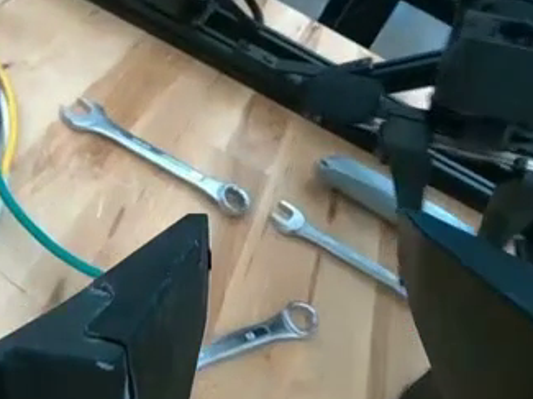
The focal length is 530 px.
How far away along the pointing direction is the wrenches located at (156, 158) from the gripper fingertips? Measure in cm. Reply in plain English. Depth-wise, along the approach, the wrenches located at (156, 158) lie in front of the fingers by 21.1 centimeters.
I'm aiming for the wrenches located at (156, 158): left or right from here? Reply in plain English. Relative to the gripper, the wrenches located at (156, 158) are on the left.
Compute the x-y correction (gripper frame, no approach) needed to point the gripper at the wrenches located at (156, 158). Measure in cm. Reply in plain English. Aligning the claw with the wrenches located at (156, 158) in gripper coordinates takes 7.2 centimeters left and 6.4 centimeters down.
